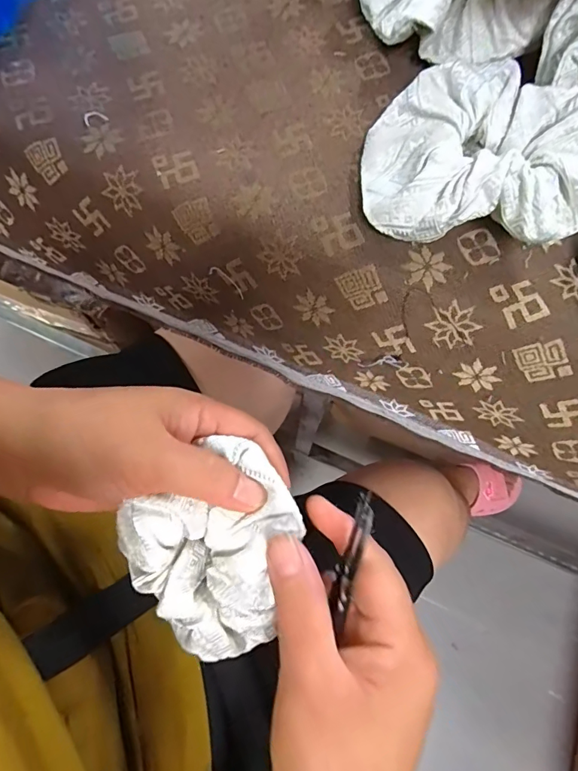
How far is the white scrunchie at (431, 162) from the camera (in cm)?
21.7
